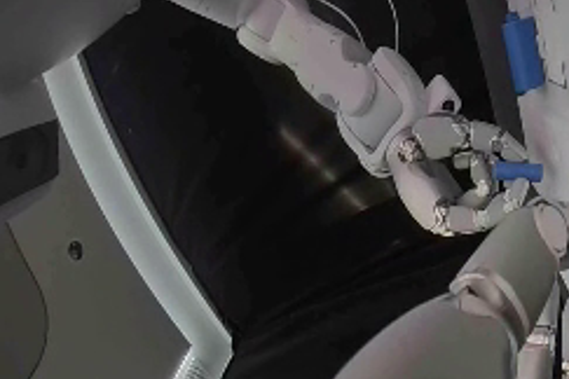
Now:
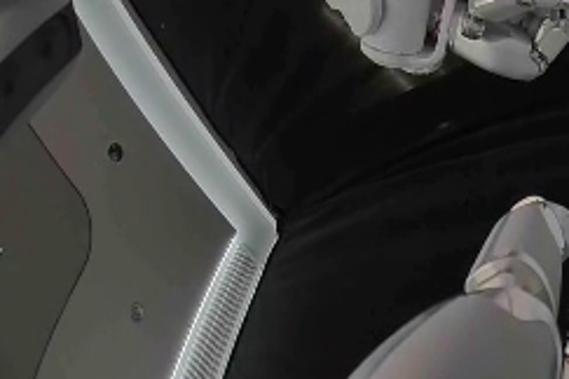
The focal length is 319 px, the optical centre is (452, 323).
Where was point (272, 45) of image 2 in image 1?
[233, 164]
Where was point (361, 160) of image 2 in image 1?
[315, 280]
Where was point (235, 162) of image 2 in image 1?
[192, 276]
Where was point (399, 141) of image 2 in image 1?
[351, 261]
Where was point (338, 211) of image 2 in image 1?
[293, 330]
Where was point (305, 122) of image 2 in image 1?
[261, 241]
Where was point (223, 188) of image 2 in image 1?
[179, 301]
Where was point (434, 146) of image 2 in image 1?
[384, 265]
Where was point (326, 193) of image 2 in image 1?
[281, 312]
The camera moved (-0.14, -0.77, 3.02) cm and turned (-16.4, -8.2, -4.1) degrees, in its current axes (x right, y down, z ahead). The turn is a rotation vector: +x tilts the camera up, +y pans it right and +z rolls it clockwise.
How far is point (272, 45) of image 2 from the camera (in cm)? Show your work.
In image 1: (233, 164)
Lens distortion: too large to triangulate
Depth by eye ≈ 92.0 cm
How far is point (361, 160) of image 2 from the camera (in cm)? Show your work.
In image 1: (315, 280)
Lens distortion: too large to triangulate
Depth by eye ≈ 133.2 cm
